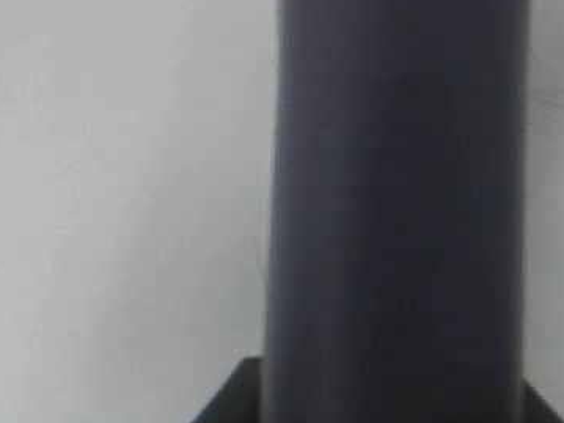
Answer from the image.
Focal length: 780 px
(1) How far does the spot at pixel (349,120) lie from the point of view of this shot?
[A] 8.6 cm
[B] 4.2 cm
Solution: A
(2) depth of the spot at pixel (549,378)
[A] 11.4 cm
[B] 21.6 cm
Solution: B
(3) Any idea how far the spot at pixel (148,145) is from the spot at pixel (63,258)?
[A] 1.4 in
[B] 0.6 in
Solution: A
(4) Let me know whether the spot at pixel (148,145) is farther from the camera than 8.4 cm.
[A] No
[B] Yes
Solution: B
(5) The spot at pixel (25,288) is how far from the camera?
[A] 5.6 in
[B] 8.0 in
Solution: B
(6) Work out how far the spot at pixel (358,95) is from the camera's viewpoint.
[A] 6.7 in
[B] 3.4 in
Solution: B
